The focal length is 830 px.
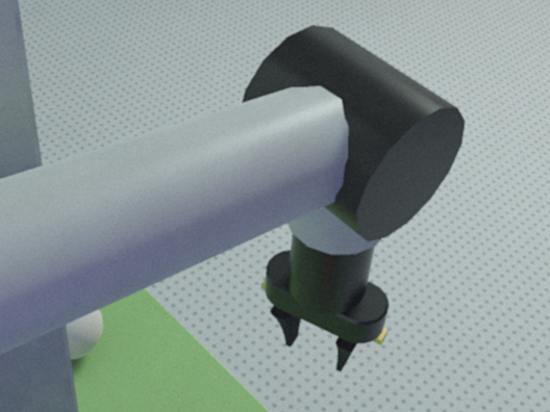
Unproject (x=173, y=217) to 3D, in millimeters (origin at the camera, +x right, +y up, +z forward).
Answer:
(-43, -5, 355)

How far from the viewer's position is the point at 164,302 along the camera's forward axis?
5.163 feet

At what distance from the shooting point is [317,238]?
0.499m

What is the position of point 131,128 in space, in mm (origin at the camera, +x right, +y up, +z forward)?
(-332, 180, 1921)

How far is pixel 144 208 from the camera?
34.5 centimetres

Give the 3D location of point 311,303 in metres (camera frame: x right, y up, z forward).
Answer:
(0.024, -0.065, 0.555)

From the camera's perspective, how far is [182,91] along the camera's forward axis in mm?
2036

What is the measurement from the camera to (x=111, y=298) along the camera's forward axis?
1.146 ft

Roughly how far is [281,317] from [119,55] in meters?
1.640

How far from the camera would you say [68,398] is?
1.931ft

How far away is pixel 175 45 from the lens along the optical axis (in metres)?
2.171

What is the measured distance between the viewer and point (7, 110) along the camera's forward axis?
400mm

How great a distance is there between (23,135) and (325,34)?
0.570ft

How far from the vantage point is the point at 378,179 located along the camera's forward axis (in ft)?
1.396
